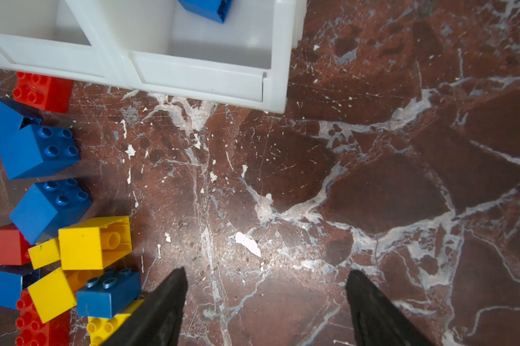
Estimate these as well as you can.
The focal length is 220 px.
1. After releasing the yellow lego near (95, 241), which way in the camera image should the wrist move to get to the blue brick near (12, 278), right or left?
Left
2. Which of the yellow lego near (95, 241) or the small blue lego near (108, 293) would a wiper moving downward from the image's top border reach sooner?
The yellow lego
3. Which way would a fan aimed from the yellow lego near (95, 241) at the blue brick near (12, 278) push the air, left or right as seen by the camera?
Left
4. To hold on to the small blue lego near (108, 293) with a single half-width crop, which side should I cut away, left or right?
Right
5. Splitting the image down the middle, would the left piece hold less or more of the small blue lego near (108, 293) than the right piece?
More
